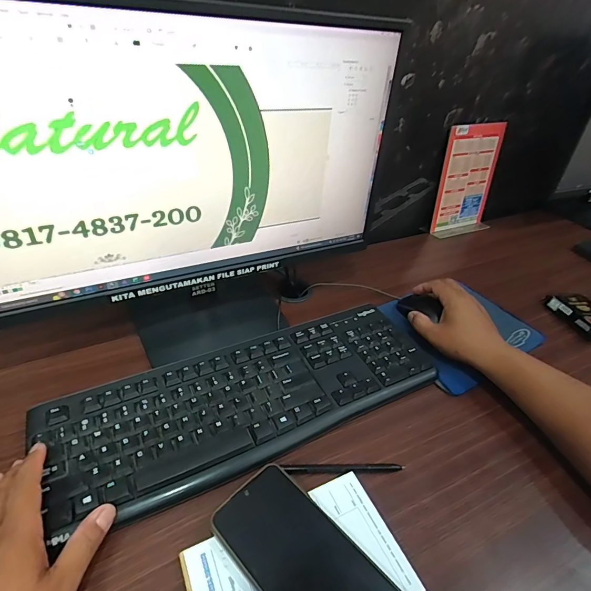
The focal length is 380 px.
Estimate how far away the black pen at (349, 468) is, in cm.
37.3
